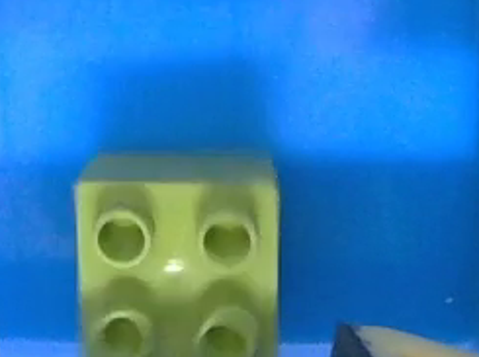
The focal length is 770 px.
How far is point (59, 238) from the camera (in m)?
0.142
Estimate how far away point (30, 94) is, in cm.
13.7
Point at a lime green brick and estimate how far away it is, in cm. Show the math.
Pixel: (178, 258)
Edge pixels: (77, 261), (278, 261)
Size in the image = 278 − 77 = 201 px
True size ≈ 3.1 cm
Distance from the camera = focal length × true size / size in the image = 770 × 3.1 / 201 = 11.9 cm
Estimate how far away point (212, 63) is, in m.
0.133
